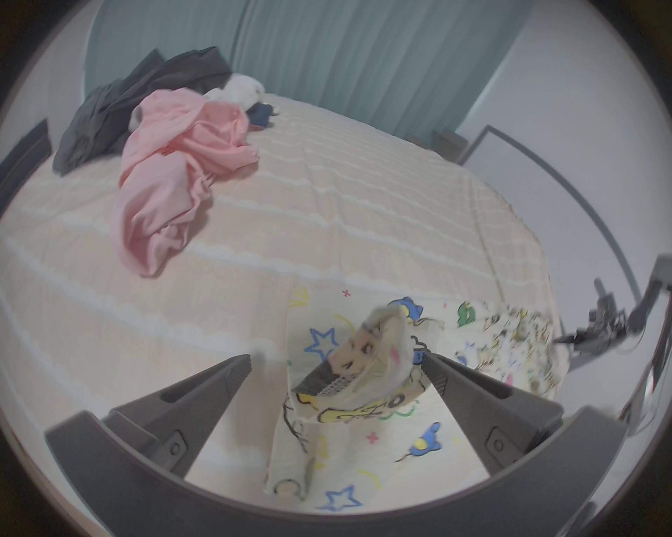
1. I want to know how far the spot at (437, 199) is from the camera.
roughly 18.5 in
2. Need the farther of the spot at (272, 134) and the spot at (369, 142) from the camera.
the spot at (369, 142)
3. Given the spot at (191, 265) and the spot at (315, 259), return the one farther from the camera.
the spot at (315, 259)
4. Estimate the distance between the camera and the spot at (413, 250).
roughly 10.3 in
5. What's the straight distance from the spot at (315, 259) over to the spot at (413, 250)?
roughly 6.3 in
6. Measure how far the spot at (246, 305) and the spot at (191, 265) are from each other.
roughly 2.5 in
